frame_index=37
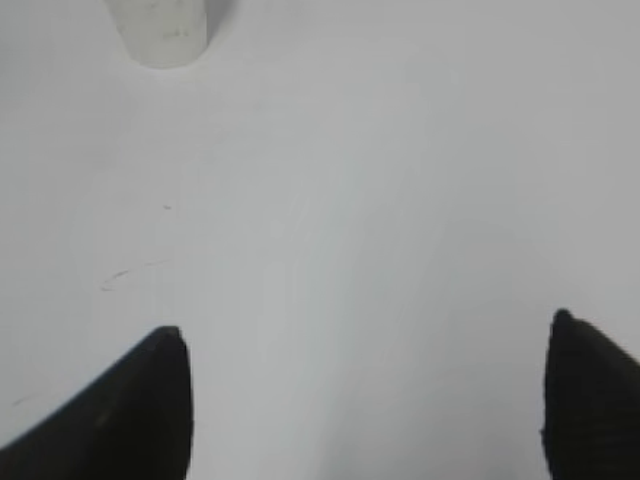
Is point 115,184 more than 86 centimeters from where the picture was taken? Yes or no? no
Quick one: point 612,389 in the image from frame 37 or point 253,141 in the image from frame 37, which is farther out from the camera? point 253,141 in the image from frame 37
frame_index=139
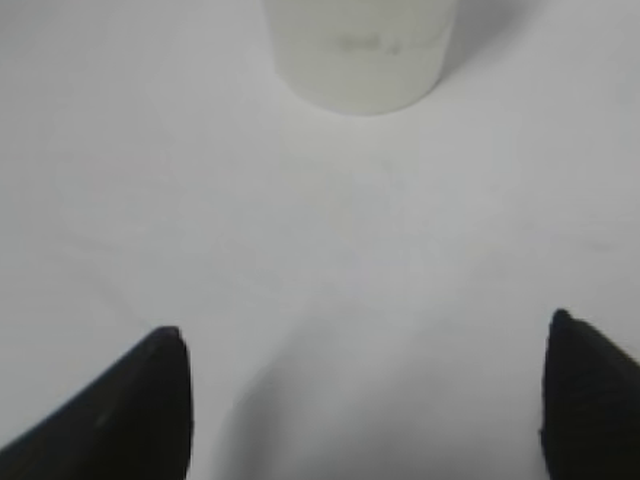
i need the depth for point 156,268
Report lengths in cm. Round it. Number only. 18
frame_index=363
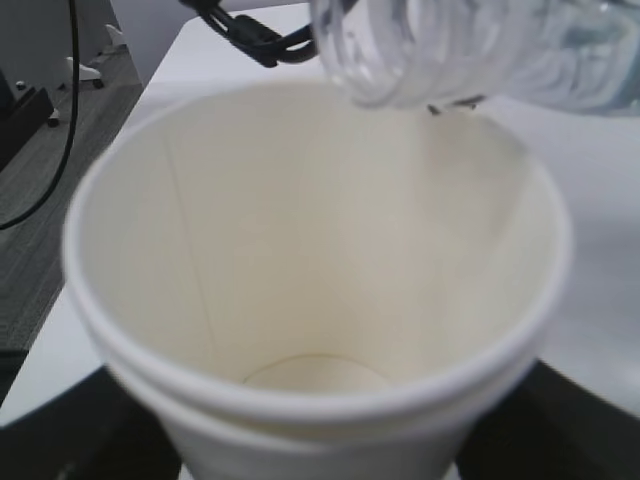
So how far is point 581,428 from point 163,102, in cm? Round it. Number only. 48
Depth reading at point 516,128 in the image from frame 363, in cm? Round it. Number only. 36
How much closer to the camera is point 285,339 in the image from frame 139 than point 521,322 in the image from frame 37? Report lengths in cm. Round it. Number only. 19
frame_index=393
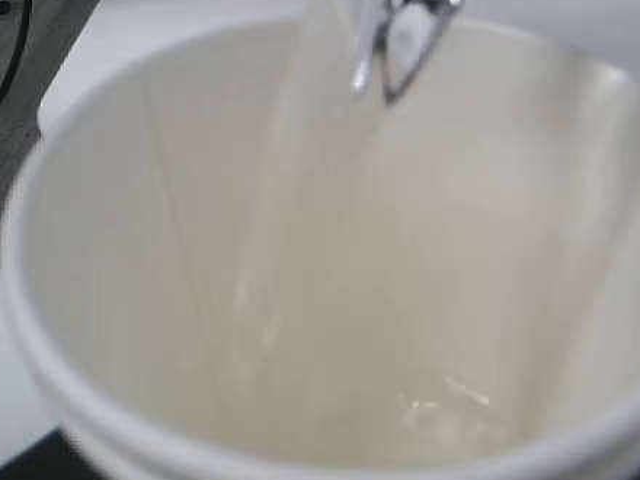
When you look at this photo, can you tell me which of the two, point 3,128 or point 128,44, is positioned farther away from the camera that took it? point 3,128
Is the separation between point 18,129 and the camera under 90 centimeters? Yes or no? no
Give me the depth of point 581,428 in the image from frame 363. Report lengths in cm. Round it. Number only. 7
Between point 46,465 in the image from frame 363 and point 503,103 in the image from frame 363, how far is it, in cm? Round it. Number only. 40
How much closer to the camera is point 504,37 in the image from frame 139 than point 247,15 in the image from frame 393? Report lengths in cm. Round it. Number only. 16
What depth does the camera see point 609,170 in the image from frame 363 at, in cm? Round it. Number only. 31
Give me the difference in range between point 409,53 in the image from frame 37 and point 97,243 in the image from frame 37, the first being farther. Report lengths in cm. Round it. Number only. 7
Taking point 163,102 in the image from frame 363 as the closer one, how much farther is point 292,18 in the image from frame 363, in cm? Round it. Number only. 16
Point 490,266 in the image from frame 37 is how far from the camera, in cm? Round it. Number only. 38
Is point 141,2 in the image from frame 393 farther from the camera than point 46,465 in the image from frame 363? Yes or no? yes
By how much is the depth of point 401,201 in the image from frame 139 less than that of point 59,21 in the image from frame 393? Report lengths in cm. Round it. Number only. 182
